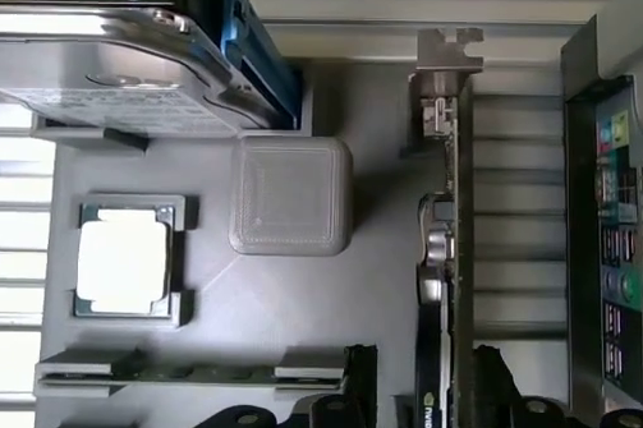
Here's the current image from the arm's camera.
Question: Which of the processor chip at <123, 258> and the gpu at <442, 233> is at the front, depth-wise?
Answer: The processor chip at <123, 258> and the gpu at <442, 233> differ in depth, and the closer of them is the gpu.

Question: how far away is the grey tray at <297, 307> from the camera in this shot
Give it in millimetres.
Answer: The depth of the grey tray at <297, 307> is 255 millimetres.

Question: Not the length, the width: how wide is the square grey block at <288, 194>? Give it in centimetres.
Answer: The width of the square grey block at <288, 194> is 2.8 centimetres.

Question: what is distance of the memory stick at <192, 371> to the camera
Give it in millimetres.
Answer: Measured from the camera, the memory stick at <192, 371> is 244 millimetres away.

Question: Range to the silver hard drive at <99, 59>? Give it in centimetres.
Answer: Looking through the camera, the silver hard drive at <99, 59> is about 13.5 centimetres away.

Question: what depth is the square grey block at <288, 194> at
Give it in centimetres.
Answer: The square grey block at <288, 194> sits 11.9 centimetres from the camera.

